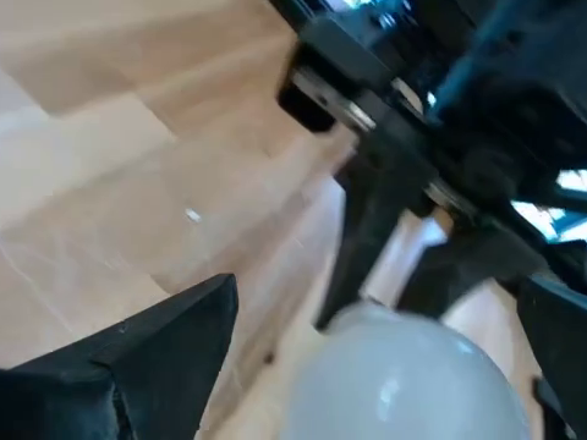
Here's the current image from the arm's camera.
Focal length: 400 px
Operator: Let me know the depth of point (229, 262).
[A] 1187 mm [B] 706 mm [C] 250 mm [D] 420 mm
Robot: [C] 250 mm
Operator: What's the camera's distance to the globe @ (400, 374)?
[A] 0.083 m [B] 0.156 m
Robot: [A] 0.083 m
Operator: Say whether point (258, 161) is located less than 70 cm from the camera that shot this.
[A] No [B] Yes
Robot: [B] Yes
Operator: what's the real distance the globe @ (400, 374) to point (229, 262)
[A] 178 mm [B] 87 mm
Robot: [A] 178 mm
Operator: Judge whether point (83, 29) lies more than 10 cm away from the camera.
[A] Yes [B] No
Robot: [A] Yes
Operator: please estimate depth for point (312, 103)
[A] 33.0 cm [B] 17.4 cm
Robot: [B] 17.4 cm
